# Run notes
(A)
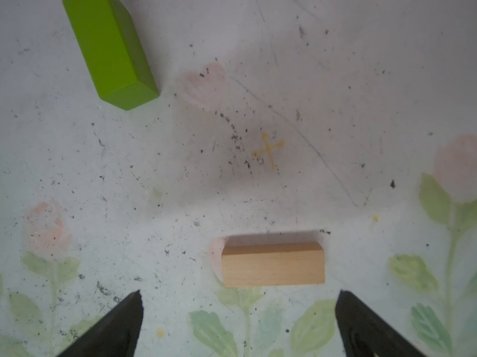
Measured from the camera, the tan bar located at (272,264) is six inches away.
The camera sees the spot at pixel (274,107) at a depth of six inches.
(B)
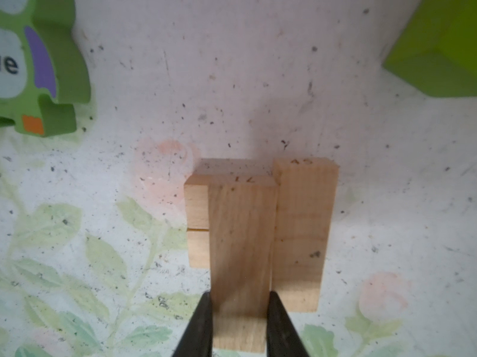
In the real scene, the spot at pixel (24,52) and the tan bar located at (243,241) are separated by four inches, point to point.
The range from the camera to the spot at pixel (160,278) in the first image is seven inches.
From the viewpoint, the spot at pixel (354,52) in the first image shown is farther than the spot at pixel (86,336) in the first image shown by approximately three inches.
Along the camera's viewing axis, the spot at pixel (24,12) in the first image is six inches out.
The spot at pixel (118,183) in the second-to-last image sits six inches from the camera.
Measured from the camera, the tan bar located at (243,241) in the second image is three inches away.
